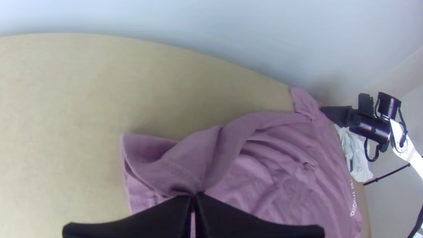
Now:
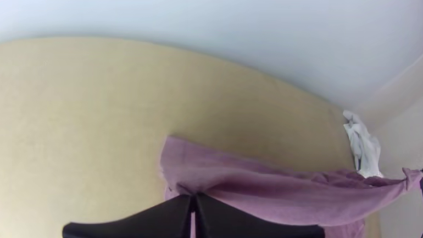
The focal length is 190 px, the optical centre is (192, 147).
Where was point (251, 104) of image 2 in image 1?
[249, 112]
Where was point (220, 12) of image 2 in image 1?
[211, 2]
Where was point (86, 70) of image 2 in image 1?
[45, 79]
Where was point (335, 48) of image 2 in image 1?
[330, 45]
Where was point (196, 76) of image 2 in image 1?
[185, 80]
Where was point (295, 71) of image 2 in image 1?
[286, 68]
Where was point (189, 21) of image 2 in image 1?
[174, 11]
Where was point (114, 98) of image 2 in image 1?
[80, 117]
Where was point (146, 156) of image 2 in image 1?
[130, 199]
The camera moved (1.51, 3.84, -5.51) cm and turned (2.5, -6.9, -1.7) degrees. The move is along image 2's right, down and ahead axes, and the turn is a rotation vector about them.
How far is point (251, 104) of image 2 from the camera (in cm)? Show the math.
Same point in image 1: (249, 112)
Lens distortion: small
With the camera's turn undone = (249, 112) rotated by (-2.5, 6.9, 1.7) degrees = (275, 121)
Parallax in x = 275 − 251 = 24 px
Pixels from centre = 275 − 192 = 83 px
Depth = (focal length × move right − pixels from centre × move ahead) / parallax = (190 × 1.51 − 83 × (-5.51)) / 24 = (286.9 − (-457.33)) / 24 = 744.23 / 24 = 31.0 cm
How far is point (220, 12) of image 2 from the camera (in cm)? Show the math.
Same point in image 1: (211, 2)
Lens distortion: too large to triangulate
Depth ≈ 34.0 cm
